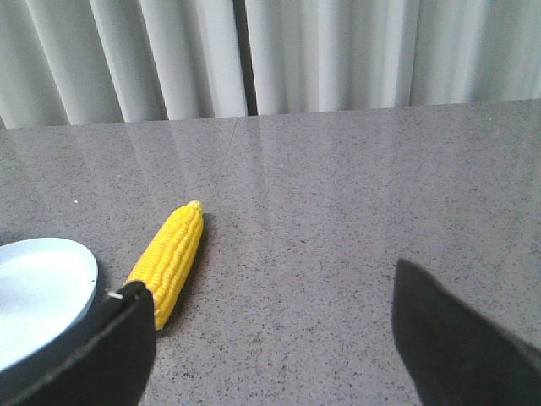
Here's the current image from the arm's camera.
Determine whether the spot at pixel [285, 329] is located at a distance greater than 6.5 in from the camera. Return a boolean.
true
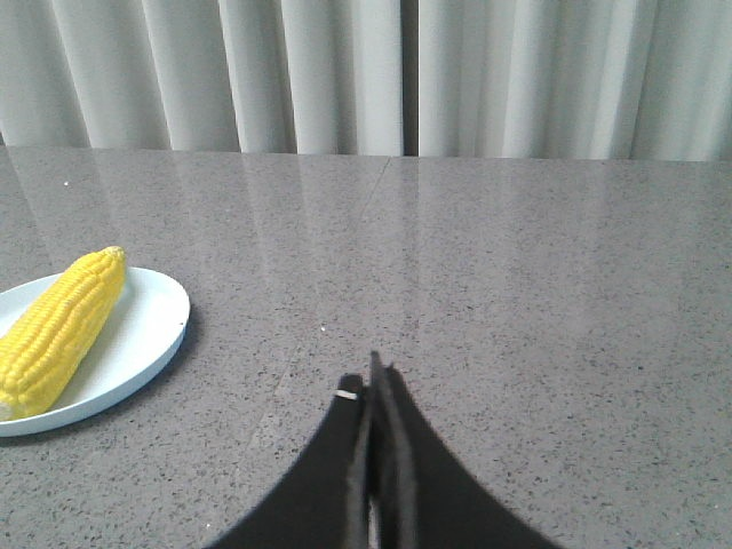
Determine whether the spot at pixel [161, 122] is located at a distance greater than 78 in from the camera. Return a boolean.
false
